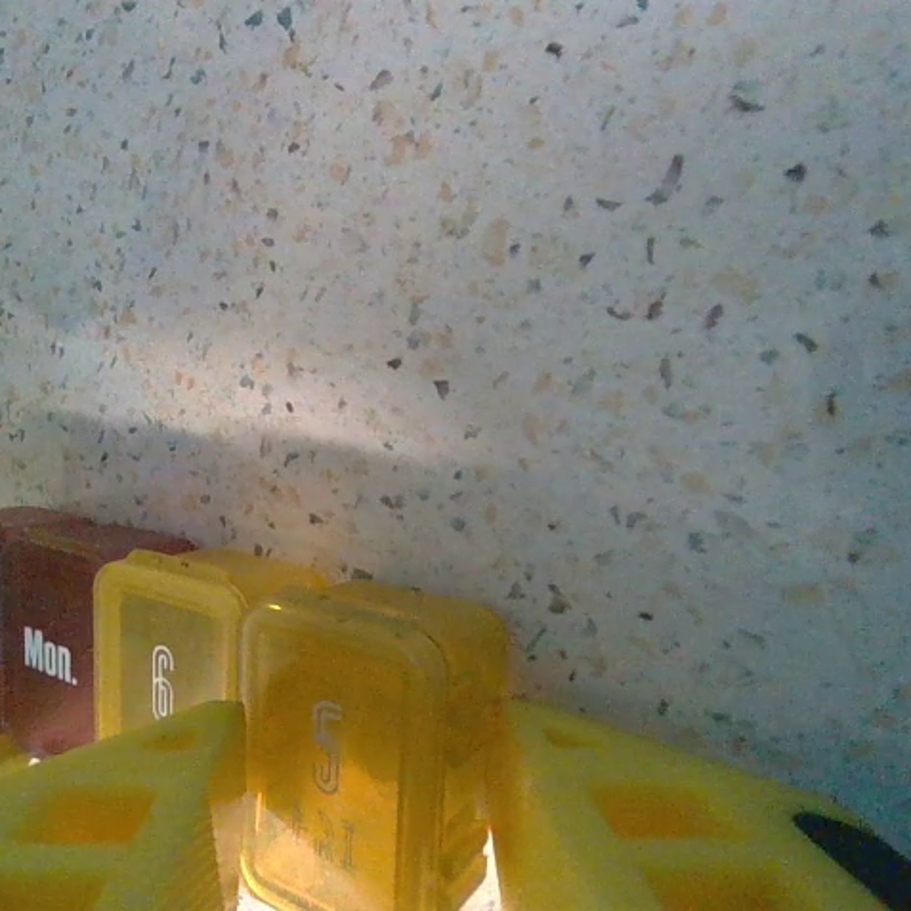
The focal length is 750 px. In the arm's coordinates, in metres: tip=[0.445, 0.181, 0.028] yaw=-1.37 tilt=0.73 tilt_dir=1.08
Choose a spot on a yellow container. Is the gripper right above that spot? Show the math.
Yellow container: pixel (373, 680)
Spot straight below the gripper: (367, 738)
Offset right in the image: about 0.004 m
Offset up in the image: about 0.009 m
Image right, in the arm's axes = (cos(yaw), sin(yaw)) = (cos(-1.37), sin(-1.37)) = (0.199, -0.980)
Image up, in the arm's axes = (-sin(yaw), cos(yaw)) = (0.980, 0.199)
Move = offset right * image right + offset up * image up = 0.004 * (0.199, -0.980) + 0.009 * (0.980, 0.199) = (0.010, -0.002) m
New position = tip + move = (0.445, 0.181) + (0.010, -0.002) = (0.455, 0.179) m
Length of the move = sqrt(0.010^2 + (-0.002)^2) = 0.010 m
Lined up (within 0.02 m)? 0.010 < 0.02, so yes
